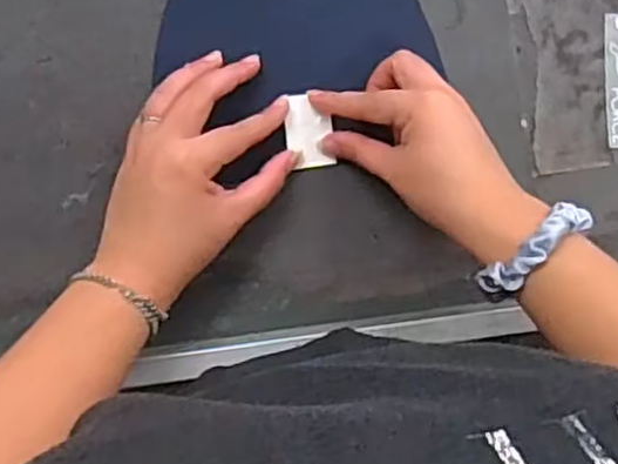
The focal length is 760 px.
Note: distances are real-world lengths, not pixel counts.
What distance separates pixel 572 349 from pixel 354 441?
20.2 centimetres

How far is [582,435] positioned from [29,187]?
381 mm

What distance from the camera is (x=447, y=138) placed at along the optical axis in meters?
0.43

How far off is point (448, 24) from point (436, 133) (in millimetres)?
114

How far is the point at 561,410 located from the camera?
0.753ft

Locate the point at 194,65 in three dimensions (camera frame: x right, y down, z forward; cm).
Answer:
(-7.2, -10.7, 47.9)

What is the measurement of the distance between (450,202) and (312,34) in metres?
0.16

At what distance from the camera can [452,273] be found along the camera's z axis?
49.8 centimetres

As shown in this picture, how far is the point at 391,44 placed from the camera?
0.50 m

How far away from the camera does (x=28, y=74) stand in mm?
493

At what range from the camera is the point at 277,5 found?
0.50m

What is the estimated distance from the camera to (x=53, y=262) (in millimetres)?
492

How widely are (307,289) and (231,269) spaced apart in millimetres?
52

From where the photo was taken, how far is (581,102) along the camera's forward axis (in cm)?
51.6

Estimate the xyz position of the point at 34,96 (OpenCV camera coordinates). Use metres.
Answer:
(-0.175, -0.088, 0.494)

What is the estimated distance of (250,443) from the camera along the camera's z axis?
0.23 metres

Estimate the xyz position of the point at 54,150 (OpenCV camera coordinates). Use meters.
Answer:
(-0.161, -0.054, 0.494)
